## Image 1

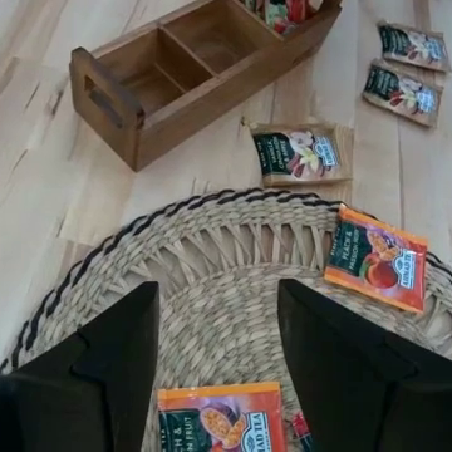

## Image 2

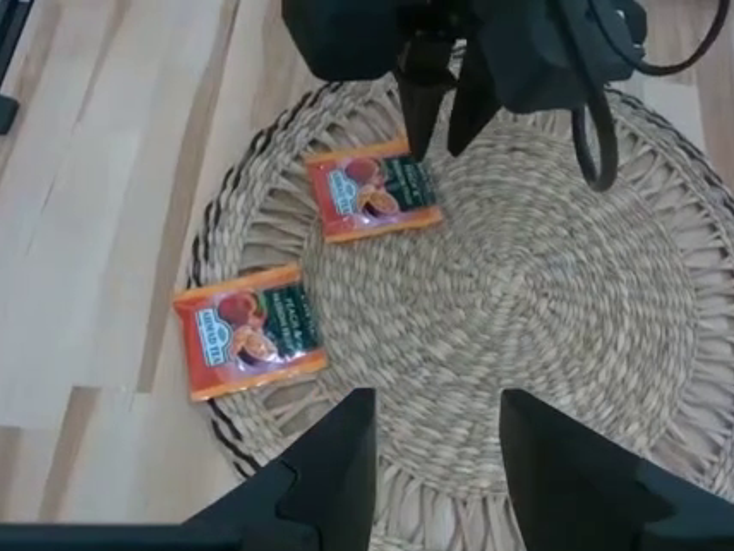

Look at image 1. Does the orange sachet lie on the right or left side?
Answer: Right
